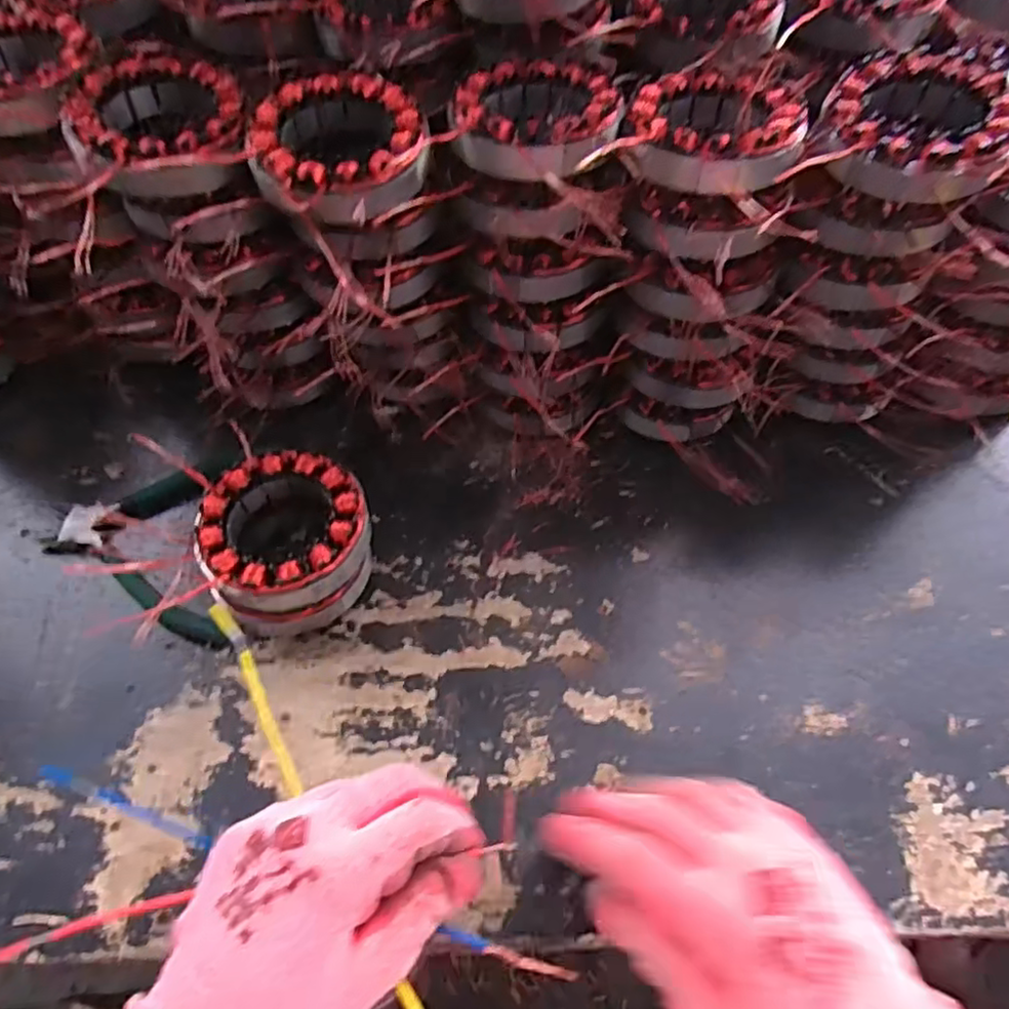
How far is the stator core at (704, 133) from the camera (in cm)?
33.6
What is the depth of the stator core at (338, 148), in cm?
33.3
